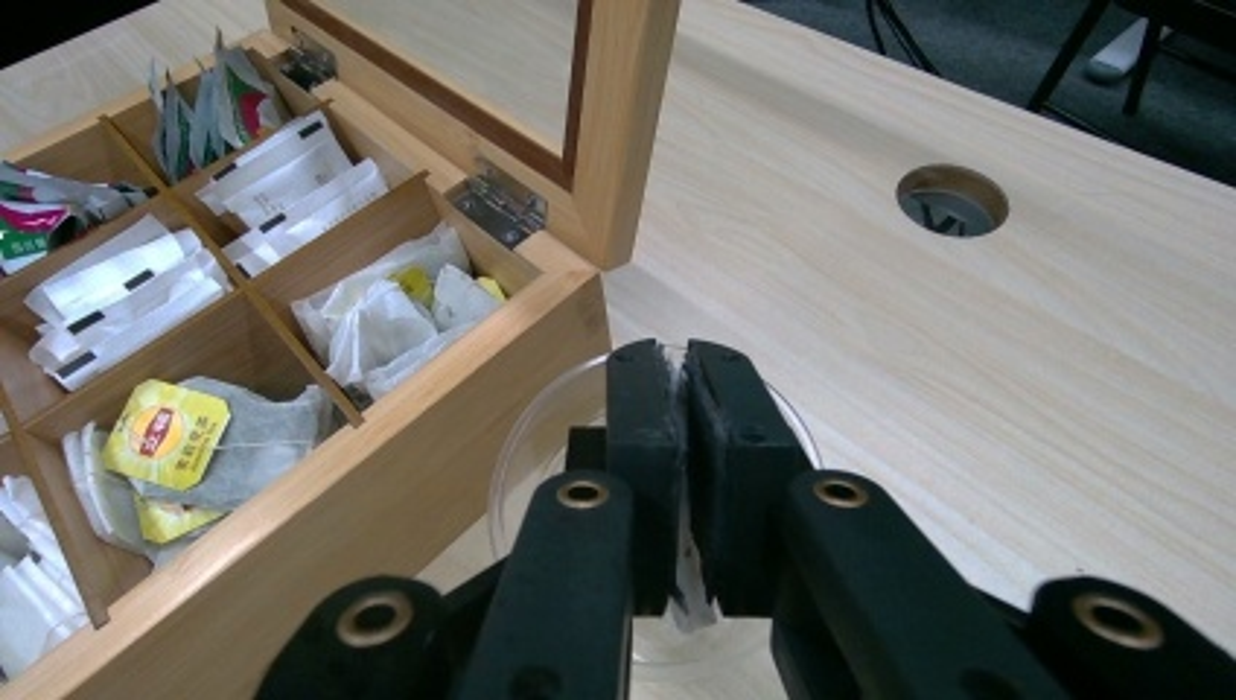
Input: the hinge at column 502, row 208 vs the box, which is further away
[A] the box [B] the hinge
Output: [B]
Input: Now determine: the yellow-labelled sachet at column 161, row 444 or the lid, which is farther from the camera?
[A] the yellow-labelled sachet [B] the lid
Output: [B]
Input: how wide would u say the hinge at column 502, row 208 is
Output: 18 mm
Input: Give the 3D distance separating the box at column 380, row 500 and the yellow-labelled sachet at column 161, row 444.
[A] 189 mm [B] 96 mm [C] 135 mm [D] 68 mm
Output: [D]
